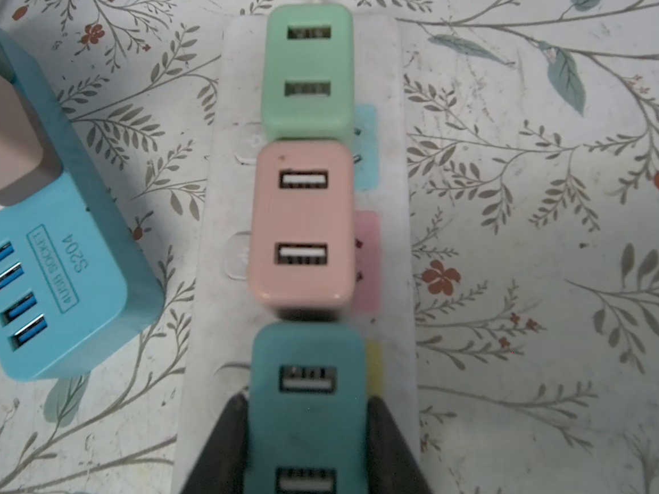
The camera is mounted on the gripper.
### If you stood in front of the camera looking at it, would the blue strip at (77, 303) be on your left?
no

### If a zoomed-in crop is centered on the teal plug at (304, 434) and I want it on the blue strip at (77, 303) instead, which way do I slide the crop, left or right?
left

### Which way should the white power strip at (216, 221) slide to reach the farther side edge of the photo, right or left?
right

